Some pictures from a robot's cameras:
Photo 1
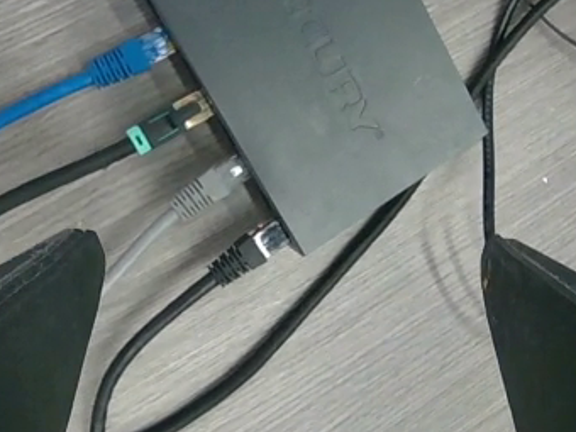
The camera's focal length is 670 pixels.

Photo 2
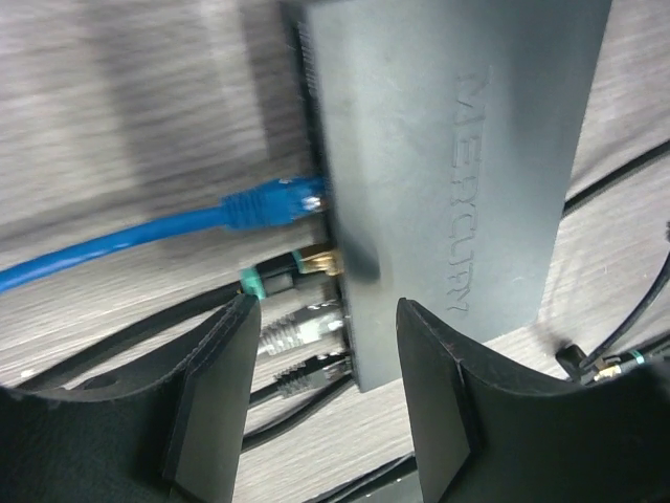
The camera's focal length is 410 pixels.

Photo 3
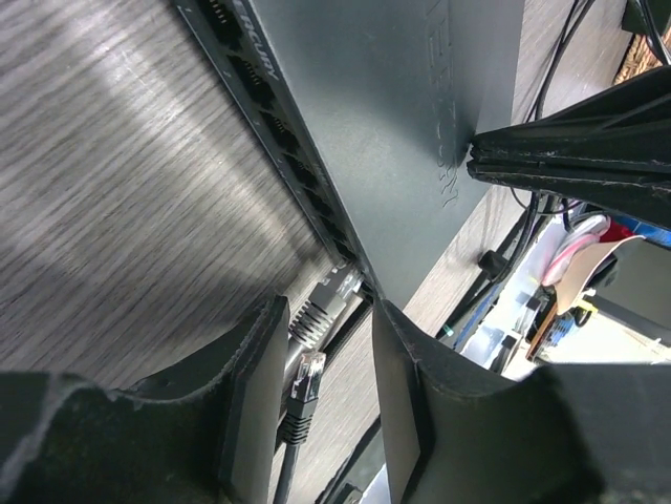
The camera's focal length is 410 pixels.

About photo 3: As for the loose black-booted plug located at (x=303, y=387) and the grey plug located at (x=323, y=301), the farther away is the loose black-booted plug.
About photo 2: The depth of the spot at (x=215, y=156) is fourteen centimetres.
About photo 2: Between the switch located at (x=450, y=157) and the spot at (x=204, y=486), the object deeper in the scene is the switch located at (x=450, y=157).
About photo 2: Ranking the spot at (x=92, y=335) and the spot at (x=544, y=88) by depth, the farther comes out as the spot at (x=92, y=335).
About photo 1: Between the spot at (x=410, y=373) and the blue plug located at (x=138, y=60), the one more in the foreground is the blue plug located at (x=138, y=60).
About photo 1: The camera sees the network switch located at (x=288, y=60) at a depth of twenty-six centimetres.
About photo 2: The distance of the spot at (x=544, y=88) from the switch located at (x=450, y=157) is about four centimetres.
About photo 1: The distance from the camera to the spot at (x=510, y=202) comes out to thirty-four centimetres.
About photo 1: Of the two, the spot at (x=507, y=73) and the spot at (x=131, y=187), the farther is the spot at (x=507, y=73).
